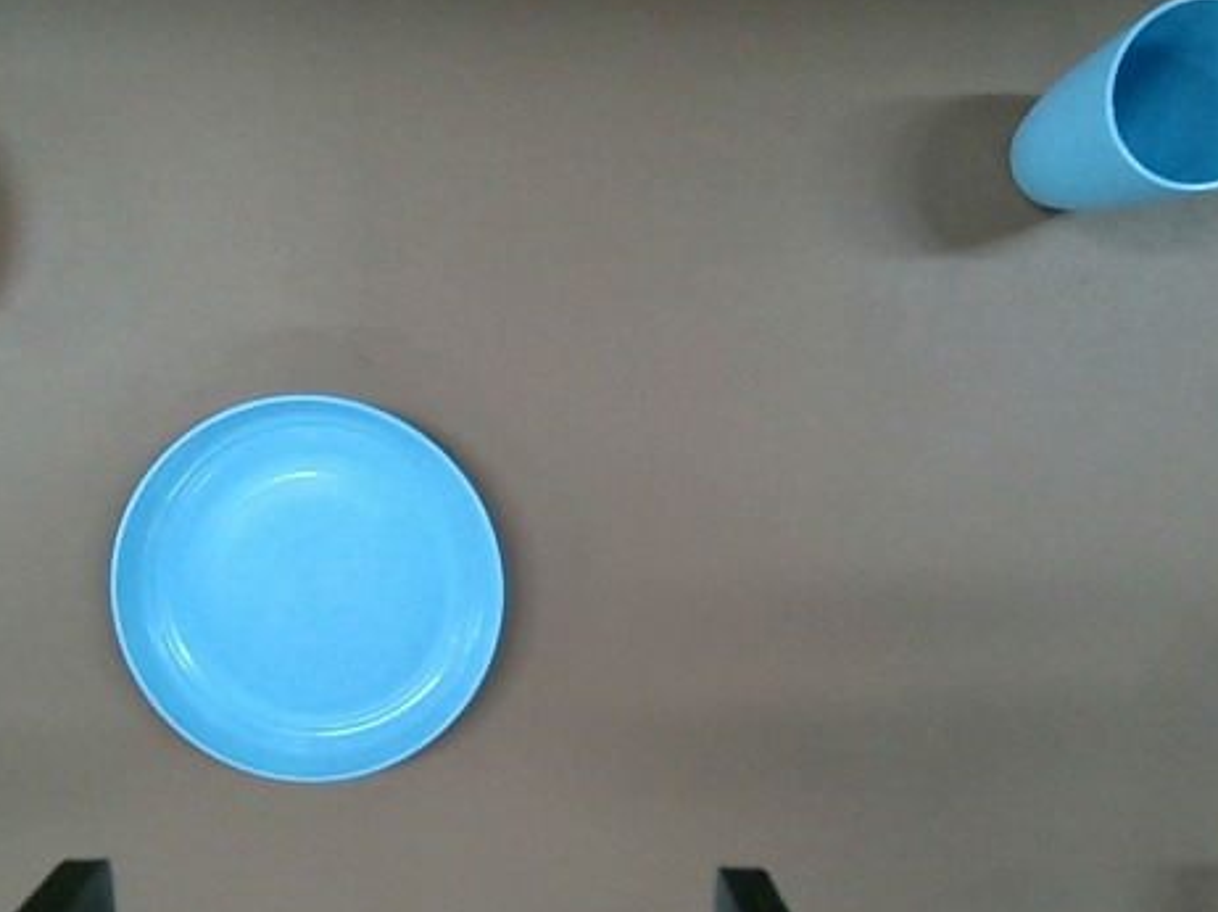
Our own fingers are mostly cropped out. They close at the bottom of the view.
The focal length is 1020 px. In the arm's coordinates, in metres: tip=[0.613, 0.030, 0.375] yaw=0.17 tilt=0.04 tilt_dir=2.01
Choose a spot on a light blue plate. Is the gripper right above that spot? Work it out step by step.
Light blue plate: at (307, 568)
Where the gripper would land: (471, 578)
Error right in the picture ~ -0.086 m
Error up in the picture ~ 0.006 m
Picture right, in the arm's axes = (cos(yaw), sin(yaw)) = (cos(0.17), sin(0.17)) = (0.986, 0.169)
Picture up, in the arm's axes = (-sin(yaw), cos(yaw)) = (-0.169, 0.986)
Move = error right * picture right + error up * picture up = -0.086 * (0.986, 0.169) + 0.006 * (-0.169, 0.986) = (-0.086, -0.009) m
Target = tip + move = (0.613, 0.030) + (-0.086, -0.009) = (0.527, 0.021) m
Length of the move = sqrt((-0.086)**2 + (-0.009)**2) = 0.086 m
Lined up (within 0.02 m)? 0.086 >= 0.02, so no
